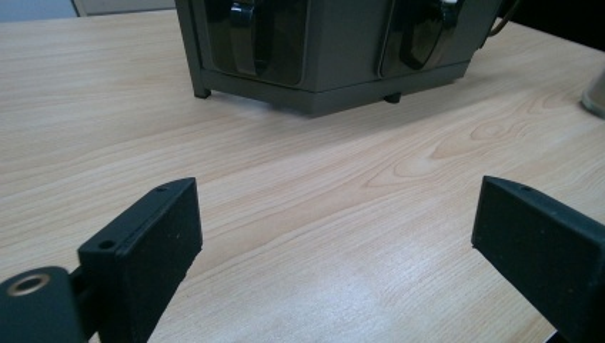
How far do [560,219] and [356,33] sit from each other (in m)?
0.240

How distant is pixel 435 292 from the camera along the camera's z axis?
0.591ft

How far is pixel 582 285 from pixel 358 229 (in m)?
0.149

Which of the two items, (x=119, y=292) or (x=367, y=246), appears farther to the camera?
(x=367, y=246)

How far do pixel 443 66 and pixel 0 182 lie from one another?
43.1 centimetres

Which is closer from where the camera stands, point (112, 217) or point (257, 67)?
point (112, 217)

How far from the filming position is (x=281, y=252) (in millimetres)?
193

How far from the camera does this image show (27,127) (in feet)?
0.876

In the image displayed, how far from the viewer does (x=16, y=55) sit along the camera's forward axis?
37.0cm

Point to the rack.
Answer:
(321,49)

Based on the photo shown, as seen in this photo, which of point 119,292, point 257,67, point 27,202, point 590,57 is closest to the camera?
point 119,292

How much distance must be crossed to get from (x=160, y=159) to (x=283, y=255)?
0.434 feet

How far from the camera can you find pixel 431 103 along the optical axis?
1.184 feet

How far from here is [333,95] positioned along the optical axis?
0.301m

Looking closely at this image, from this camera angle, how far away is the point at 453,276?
18.9cm

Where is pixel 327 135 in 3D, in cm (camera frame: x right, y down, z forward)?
(2.3, -3.5, 29.4)

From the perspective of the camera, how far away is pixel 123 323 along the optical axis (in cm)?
6.3

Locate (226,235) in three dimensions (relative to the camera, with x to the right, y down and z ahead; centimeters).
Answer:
(-4.9, 4.0, 19.9)
